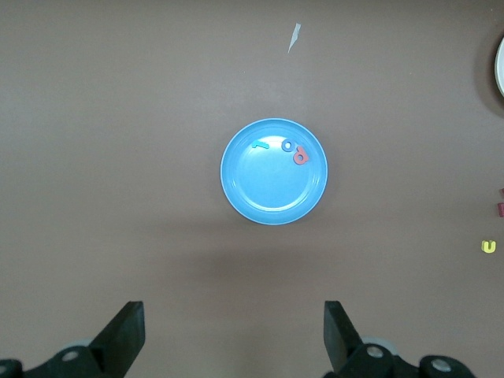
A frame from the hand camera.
The real width of the blue plate is roughly 8 in.
The blue plate appears at a camera distance of 23 in.
